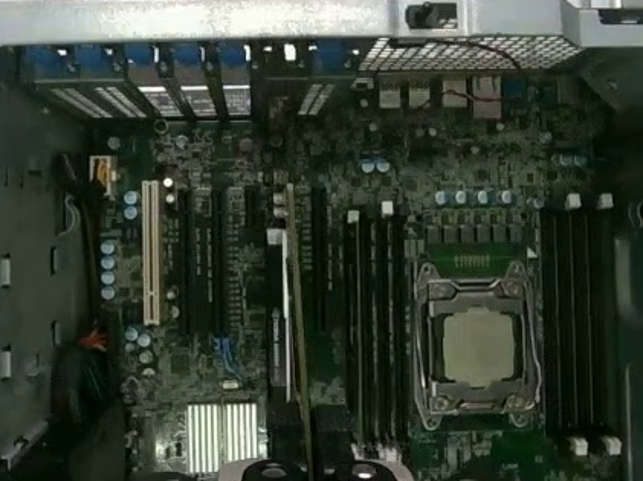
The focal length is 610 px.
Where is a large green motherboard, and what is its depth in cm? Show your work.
Position in the image: (451, 225)
Edges: (101, 315), (611, 297)
Apparent span = √((611 - 101)² + (315 - 297)²) = 510 px
Actual span ≈ 31.7 cm
Depth = focal length × actual span / apparent span = 610 × 31.7 / 510 = 37.9 cm
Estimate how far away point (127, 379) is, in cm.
36.9
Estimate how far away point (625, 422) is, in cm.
37.1
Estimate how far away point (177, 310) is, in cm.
37.1
